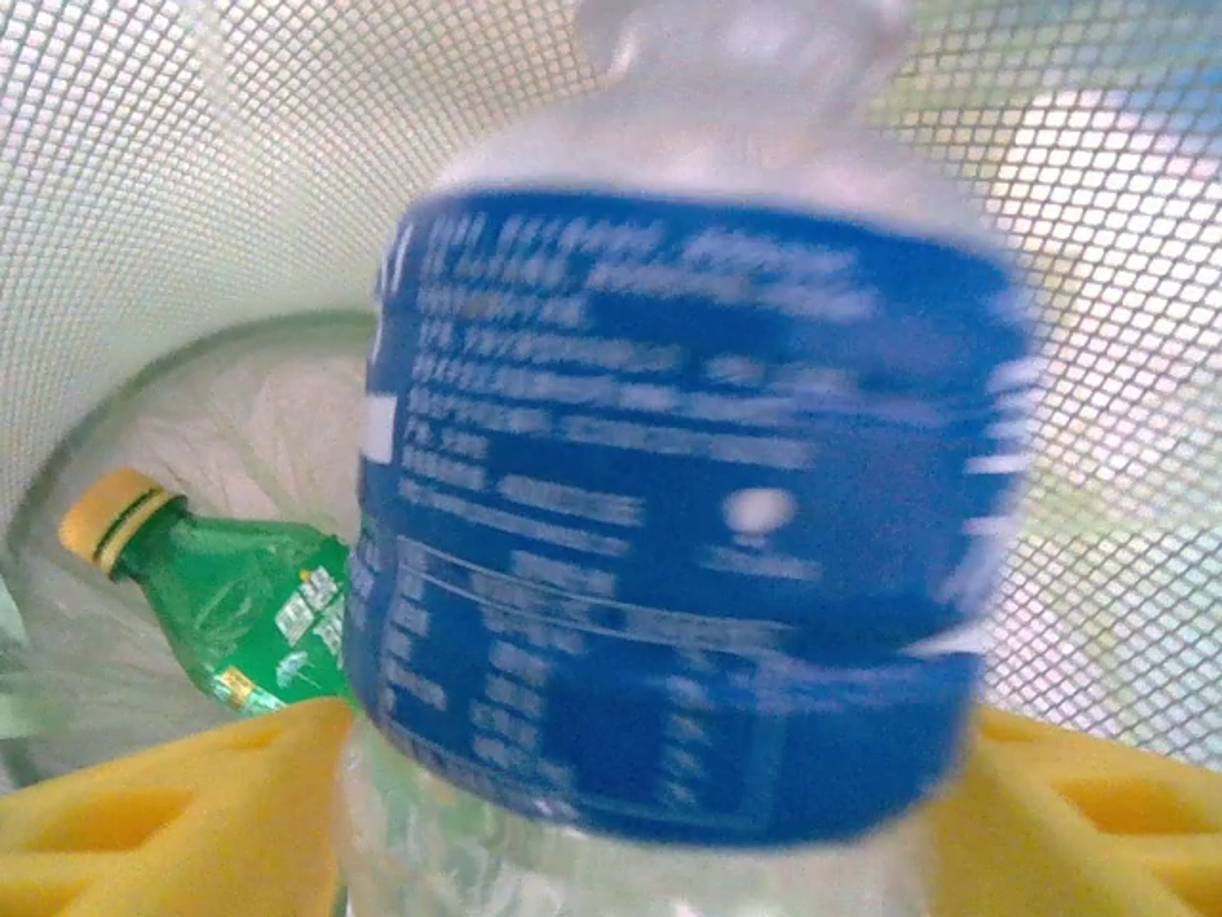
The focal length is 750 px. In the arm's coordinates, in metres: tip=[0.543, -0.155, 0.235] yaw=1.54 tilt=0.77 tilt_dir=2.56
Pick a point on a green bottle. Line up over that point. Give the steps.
Green bottle: pixel (239, 602)
Where the gripper would land: (624, 737)
Error right in the picture ≈ -0.046 m
Error up in the picture ≈ 0.018 m
Picture right, in the arm's axes = (cos(yaw), sin(yaw)) = (cos(1.54), sin(1.54)) = (0.031, 1.000)
Picture up, in the arm's axes = (-sin(yaw), cos(yaw)) = (-1.000, 0.031)
Move = error right × picture right + error up × picture up = -0.046 × (0.031, 1.000) + 0.018 × (-1.000, 0.031) = (-0.019, -0.045) m
New position = tip + move = (0.543, -0.155) + (-0.019, -0.045) = (0.524, -0.200) m
Distance to move = √((-0.019)² + (-0.045)²) = 0.049 m
Lined up before the move (within 0.02 m)? 0.049 ≥ 0.02, so no
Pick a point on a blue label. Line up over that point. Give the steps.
Blue label: pixel (688, 497)
Where the gripper would land: (624, 737)
Error right in the picture ≈ -0.012 m (measured in the arm's xy plane; from this camera angle, the point appears right of the landing spot)
Error up in the picture ≈ 0.026 m
Picture right, in the arm's axes = (cos(yaw), sin(yaw)) = (cos(1.54), sin(1.54)) = (0.031, 1.000)
Picture up, in the arm's axes = (-sin(yaw), cos(yaw)) = (-1.000, 0.031)
Move = error right × picture right + error up × picture up = -0.012 × (0.031, 1.000) + 0.026 × (-1.000, 0.031) = (-0.026, -0.011) m
New position = tip + move = (0.543, -0.155) + (-0.026, -0.011) = (0.517, -0.166) m
Distance to move = √((-0.026)² + (-0.011)²) = 0.028 m
Lined up before the move (within 0.02 m)? 0.028 ≥ 0.02, so no
